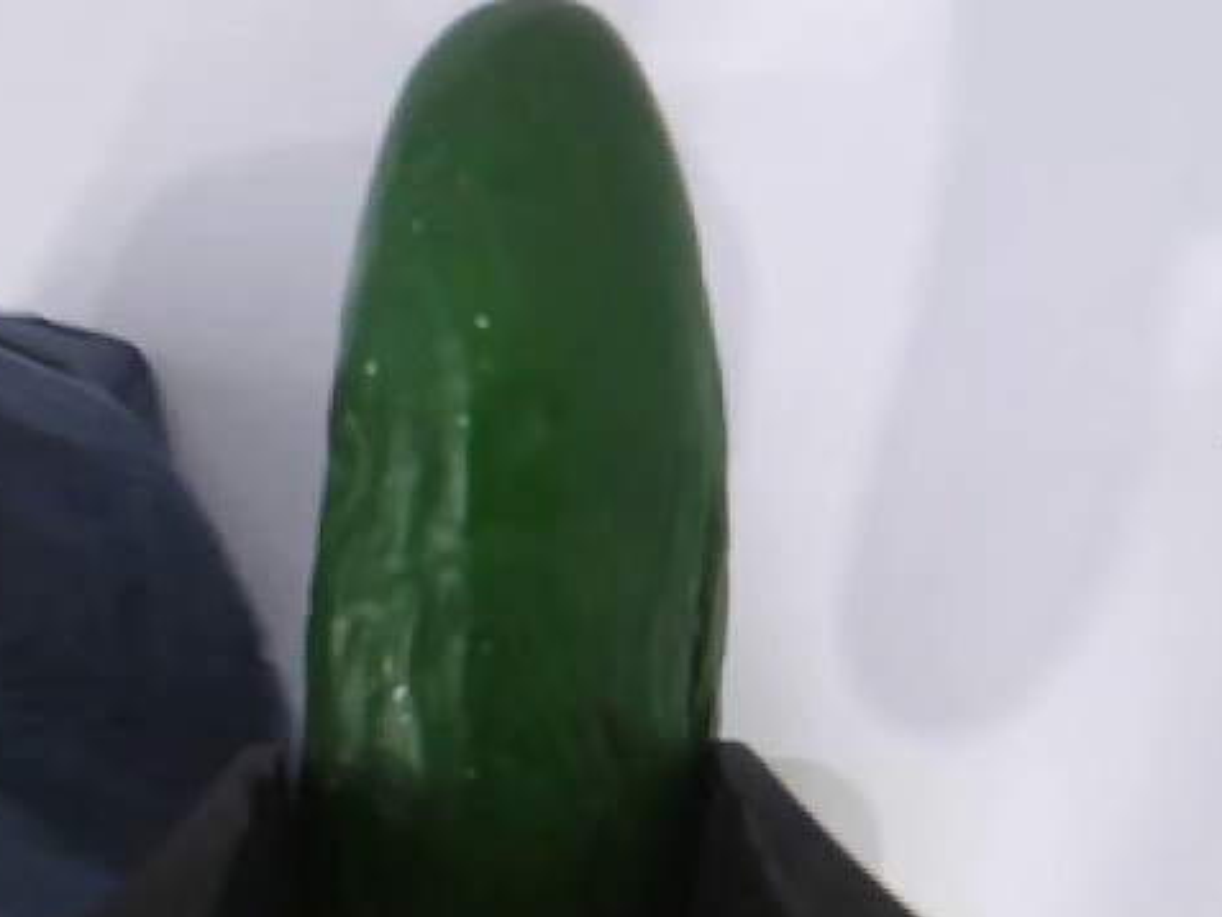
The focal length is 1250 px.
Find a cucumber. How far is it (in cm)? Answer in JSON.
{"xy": [513, 641], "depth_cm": 10.8}
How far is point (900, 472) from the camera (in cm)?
24.5
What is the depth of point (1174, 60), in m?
0.230
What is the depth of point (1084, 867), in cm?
23.1
